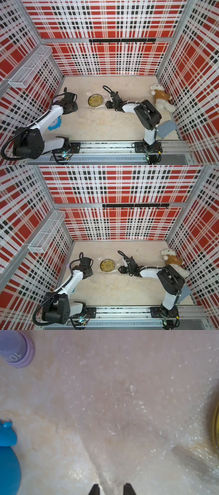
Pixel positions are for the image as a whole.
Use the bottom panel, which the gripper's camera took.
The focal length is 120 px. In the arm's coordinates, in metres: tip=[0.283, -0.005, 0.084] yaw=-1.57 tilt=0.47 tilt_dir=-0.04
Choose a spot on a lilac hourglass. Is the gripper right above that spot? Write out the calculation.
Lilac hourglass: pixel (13, 347)
Going straight down, the gripper lands at: (109, 461)
Gap right in the picture ≈ -0.119 m
Gap up in the picture ≈ 0.139 m
Picture right, in the arm's axes = (cos(yaw), sin(yaw)) = (cos(-1.57), sin(-1.57)) = (0.001, -1.000)
Picture up, in the arm's axes = (-sin(yaw), cos(yaw)) = (1.000, 0.001)
Move = gap right · picture right + gap up · picture up = -0.119 · (0.001, -1.000) + 0.139 · (1.000, 0.001) = (0.139, 0.119) m
Goal = tip + move = (0.283, -0.005) + (0.139, 0.119) = (0.422, 0.114) m
Length of the move = √(0.139² + 0.119²) = 0.183 m
Lined up (within 0.02 m)? 0.183 ≥ 0.02, so no
